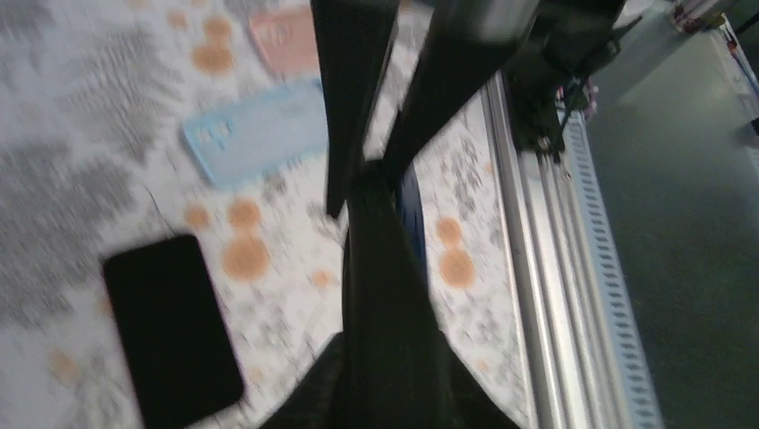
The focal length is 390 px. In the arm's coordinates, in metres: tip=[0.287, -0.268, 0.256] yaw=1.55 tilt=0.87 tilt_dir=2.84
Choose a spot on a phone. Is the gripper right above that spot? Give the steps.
Phone: pixel (188, 383)
Going straight down, the gripper lands at: (295, 366)
Offset right in the picture ~ -0.078 m
Offset up in the picture ~ -0.013 m
Picture right, in the arm's axes = (cos(yaw), sin(yaw)) = (cos(1.55), sin(1.55)) = (0.021, 1.000)
Picture up, in the arm's axes = (-sin(yaw), cos(yaw)) = (-1.000, 0.021)
Move = offset right * picture right + offset up * picture up = -0.078 * (0.021, 1.000) + (-0.013) * (-1.000, 0.021) = (0.011, -0.078) m
Target = tip + move = (0.287, -0.268) + (0.011, -0.078) = (0.298, -0.346) m
Distance to move = sqrt(0.011**2 + (-0.078)**2) = 0.079 m
Lined up (within 0.02 m)? 0.079 >= 0.02, so no
